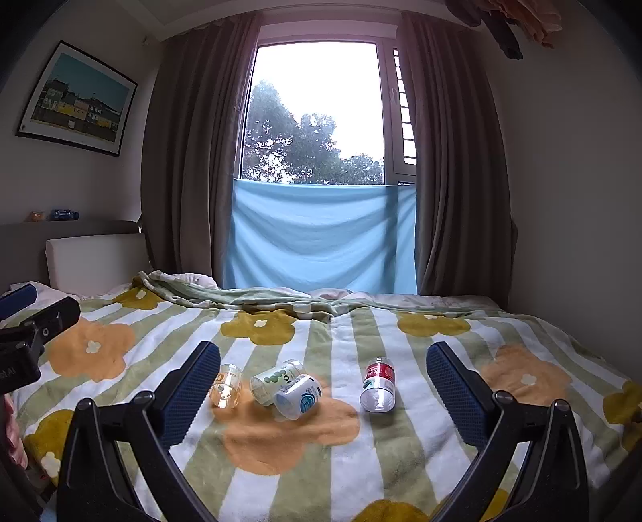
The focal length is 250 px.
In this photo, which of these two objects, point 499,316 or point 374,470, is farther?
point 499,316

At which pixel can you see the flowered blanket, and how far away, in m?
[281, 462], 0.277 m

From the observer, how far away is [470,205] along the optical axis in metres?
1.065

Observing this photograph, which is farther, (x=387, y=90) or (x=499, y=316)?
(x=387, y=90)

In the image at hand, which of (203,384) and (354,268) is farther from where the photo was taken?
(354,268)

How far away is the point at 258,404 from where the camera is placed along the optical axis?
411 mm

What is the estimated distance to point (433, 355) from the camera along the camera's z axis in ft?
0.343

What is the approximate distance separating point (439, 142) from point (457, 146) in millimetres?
110

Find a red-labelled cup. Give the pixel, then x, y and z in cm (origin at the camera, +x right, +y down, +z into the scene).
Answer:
(378, 384), at (10.2, 19.4, 39.9)

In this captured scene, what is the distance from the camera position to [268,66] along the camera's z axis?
1.167m

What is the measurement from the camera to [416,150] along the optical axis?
3.633 ft

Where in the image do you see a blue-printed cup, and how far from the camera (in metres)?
[299, 398], 0.376 metres

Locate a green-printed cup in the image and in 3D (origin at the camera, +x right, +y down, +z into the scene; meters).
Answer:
[275, 380], at (-0.083, 0.192, 0.417)

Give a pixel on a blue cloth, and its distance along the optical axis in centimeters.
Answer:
(321, 237), 131.4 centimeters

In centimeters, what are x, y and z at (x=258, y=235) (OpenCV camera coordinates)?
(-34.2, -21.6, 131.7)

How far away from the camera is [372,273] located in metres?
1.331

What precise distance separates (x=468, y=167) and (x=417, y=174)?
292mm

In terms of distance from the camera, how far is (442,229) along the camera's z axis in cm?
108.2

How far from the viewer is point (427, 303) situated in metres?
0.997

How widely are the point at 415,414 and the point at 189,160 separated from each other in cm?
135.7

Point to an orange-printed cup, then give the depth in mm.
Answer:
[227,386], 397 mm

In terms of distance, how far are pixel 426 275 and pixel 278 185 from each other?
912mm

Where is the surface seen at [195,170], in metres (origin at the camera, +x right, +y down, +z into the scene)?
(-0.628, -0.523, 1.041)
